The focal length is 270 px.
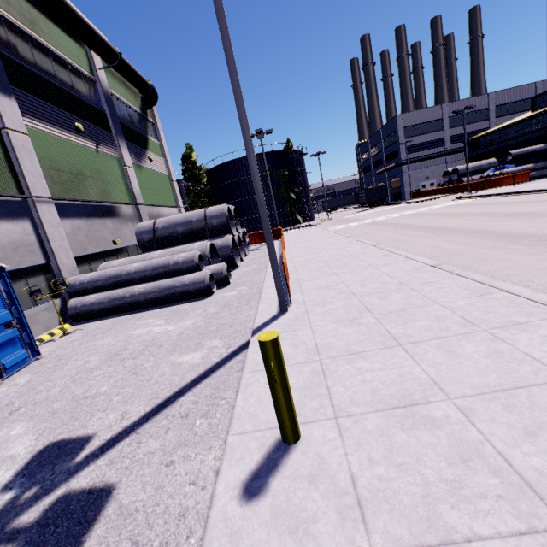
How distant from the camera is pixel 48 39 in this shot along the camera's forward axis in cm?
1343

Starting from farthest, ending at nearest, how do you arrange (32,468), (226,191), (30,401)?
(226,191), (30,401), (32,468)

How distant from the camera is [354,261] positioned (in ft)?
33.9

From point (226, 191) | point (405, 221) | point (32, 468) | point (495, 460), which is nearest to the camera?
point (495, 460)

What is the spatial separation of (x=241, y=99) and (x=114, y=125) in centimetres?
1623

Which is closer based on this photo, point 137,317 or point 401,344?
point 401,344

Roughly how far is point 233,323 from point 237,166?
133 ft

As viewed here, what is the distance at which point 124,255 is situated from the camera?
16.3m

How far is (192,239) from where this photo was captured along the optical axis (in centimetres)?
1611

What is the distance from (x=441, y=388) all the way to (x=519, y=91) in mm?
69253

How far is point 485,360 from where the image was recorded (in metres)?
3.47

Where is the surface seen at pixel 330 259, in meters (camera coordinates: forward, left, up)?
(11.78, -2.45, 0.61)

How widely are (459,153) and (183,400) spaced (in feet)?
206

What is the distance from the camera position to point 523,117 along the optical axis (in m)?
36.7

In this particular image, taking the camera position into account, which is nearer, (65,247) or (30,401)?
(30,401)

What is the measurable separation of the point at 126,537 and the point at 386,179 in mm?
65964

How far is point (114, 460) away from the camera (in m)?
3.35

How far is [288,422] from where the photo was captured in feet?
9.14

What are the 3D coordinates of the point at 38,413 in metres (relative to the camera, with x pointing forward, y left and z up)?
(4.81, 4.14, -2.46)

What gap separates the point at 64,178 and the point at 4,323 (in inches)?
338

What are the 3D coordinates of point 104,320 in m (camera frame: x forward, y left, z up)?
(10.41, 6.42, -1.77)

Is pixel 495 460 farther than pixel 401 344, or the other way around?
pixel 401 344

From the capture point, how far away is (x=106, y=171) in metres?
16.0
